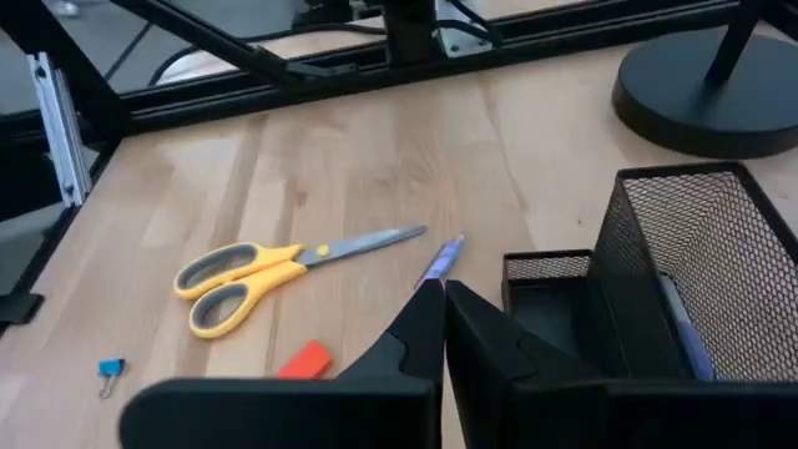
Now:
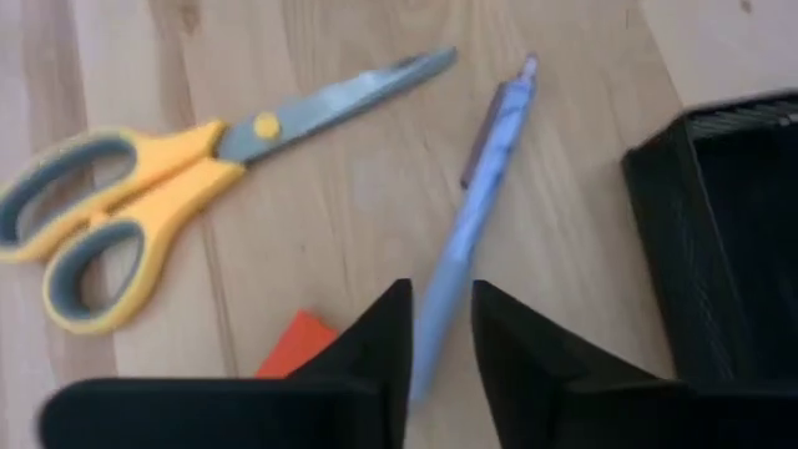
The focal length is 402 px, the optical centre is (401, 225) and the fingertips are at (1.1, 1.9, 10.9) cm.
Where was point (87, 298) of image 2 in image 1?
[207, 321]
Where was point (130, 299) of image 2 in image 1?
[230, 323]
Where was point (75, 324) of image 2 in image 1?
[199, 330]
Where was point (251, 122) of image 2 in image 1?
[316, 248]
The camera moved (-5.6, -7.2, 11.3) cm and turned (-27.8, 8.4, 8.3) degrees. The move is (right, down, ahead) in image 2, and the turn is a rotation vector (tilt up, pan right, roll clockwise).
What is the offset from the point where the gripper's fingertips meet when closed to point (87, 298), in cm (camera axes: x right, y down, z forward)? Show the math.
In image 1: (207, 321)
Lens distortion: small
Without the rotation = (207, 321) rotated by (27.8, -8.4, -8.3) degrees = (134, 156)
Disparity in y = 156 - 298 = -142 px
Pixels from centre = 156 - 225 = -69 px
Depth = (focal length * move down - pixels from centre * move ahead) / disparity = (402 * (-7.2) - (-69) * 11.3) / (-142) = (-2894.4 - (-779.7)) / (-142) = -2114.7 / (-142) = 14.9 cm
Right of the camera ≈ -11.8 cm
Down from the camera ≈ 2.7 cm
From the fingertips = (right, down, depth) - fingertips = (-11.8, 2.7, 14.9) - (1.1, 1.9, 10.9) = (-12.9, 0.8, 4.0) cm
Is that point where the fingertips would close? no
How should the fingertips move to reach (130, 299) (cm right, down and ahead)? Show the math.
In image 1: (230, 323)
Lens distortion: small
Without the rotation = (230, 323) rotated by (27.8, -8.4, -8.3) degrees = (160, 154)
Disparity in y = 154 - 299 = -145 px
Pixels from centre = 154 - 225 = -71 px
Depth = (focal length * move down - pixels from centre * move ahead) / disparity = (402 * (-7.2) - (-71) * 11.3) / (-145) = (-2894.4 - (-802.3)) / (-145) = -2092.1 / (-145) = 14.4 cm
Right of the camera = (x - centre x) * depth / focal length = (130 - 401) * 14.4 / 402 = -9.7 cm
Down from the camera = (y - centre y) * depth / focal length = (299 - 225) * 14.4 / 402 = 2.7 cm
From the fingertips = (right, down, depth) - fingertips = (-9.7, 2.7, 14.4) - (1.1, 1.9, 10.9) = (-10.8, 0.8, 3.5) cm
Is that point where the fingertips would close? no
